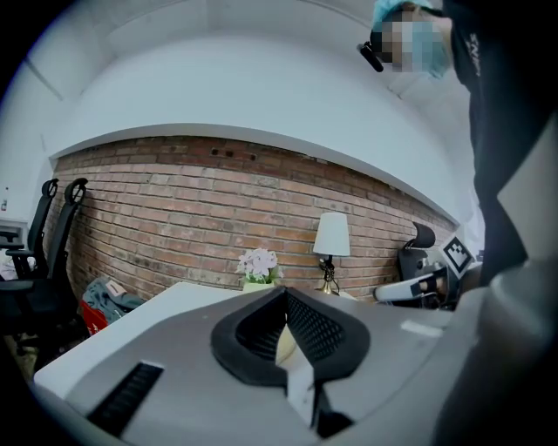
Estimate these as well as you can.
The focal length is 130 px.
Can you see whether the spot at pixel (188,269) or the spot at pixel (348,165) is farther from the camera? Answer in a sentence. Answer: Of the pair the spot at pixel (188,269) and the spot at pixel (348,165), the one farther out is the spot at pixel (348,165).
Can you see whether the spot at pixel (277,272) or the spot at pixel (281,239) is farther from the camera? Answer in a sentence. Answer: Of the pair the spot at pixel (277,272) and the spot at pixel (281,239), the one farther out is the spot at pixel (281,239).
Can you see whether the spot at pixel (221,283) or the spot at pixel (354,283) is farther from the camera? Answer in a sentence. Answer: Of the pair the spot at pixel (221,283) and the spot at pixel (354,283), the one farther out is the spot at pixel (354,283).
